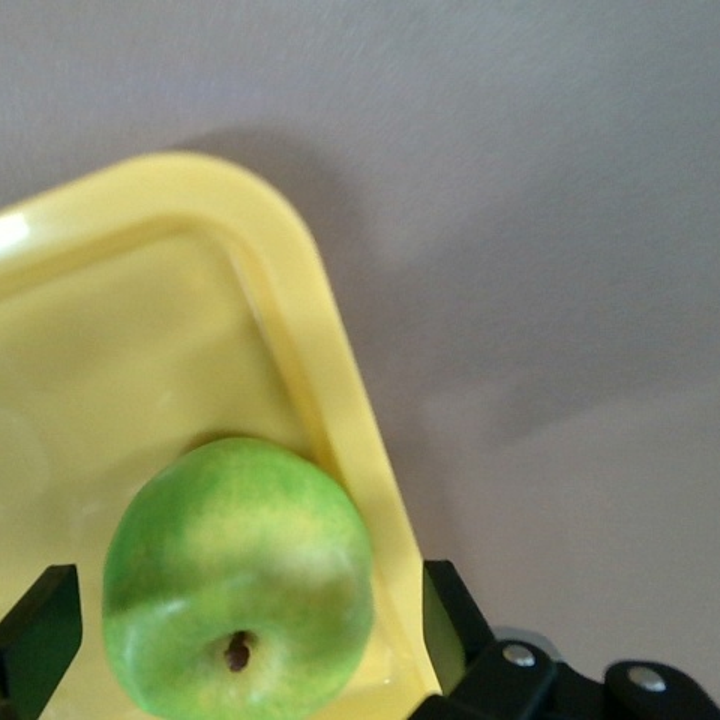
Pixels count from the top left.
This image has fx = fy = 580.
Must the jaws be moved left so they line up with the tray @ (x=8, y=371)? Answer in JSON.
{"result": true}
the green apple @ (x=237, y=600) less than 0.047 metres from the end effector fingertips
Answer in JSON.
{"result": true}
